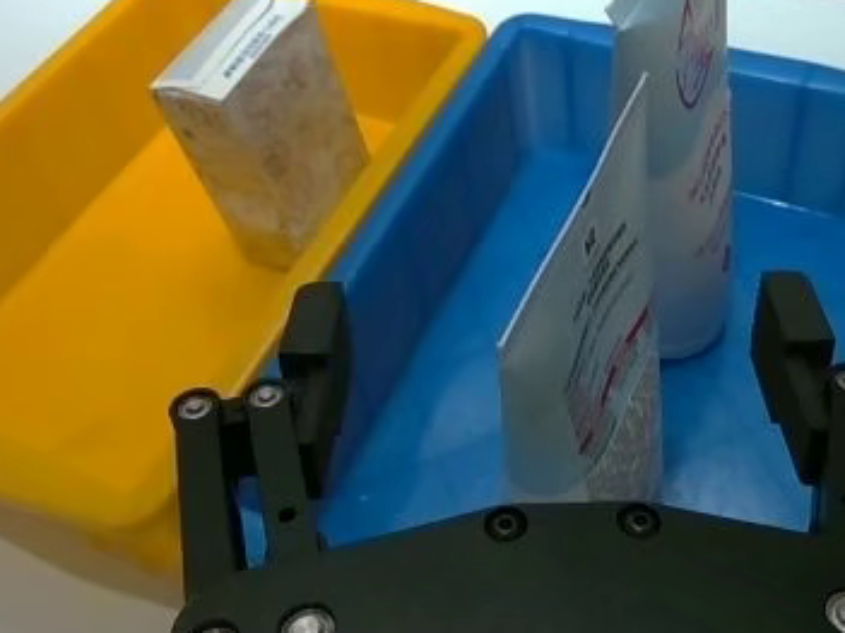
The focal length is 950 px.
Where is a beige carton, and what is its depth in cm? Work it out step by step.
Position in the image: (253, 121)
Endpoints: (193, 169), (342, 81)
Size in the image = √((342 − 193)² + (169 − 81)²) = 173 px
True size ≈ 6.9 cm
Distance from the camera = focal length × true size / size in the image = 950 × 6.9 / 173 = 37.9 cm
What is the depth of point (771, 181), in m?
0.403
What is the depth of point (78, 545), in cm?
33.8
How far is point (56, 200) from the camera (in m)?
0.426
